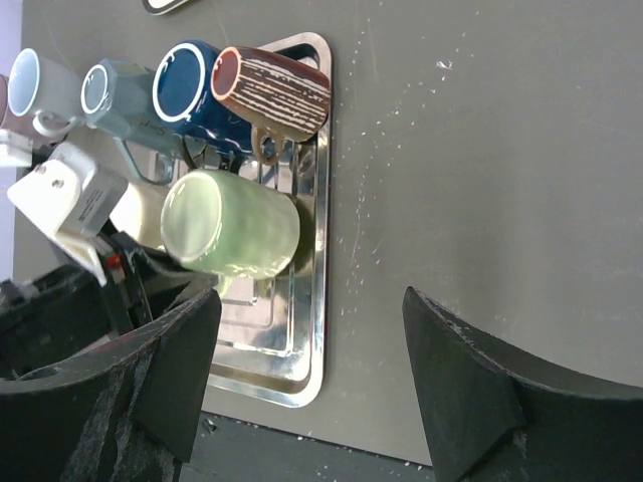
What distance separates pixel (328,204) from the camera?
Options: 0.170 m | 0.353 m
0.353 m
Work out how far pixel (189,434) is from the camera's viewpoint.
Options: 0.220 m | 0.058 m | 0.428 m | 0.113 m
0.113 m
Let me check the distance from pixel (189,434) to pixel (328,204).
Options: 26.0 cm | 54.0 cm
26.0 cm
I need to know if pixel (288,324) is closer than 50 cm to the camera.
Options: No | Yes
Yes
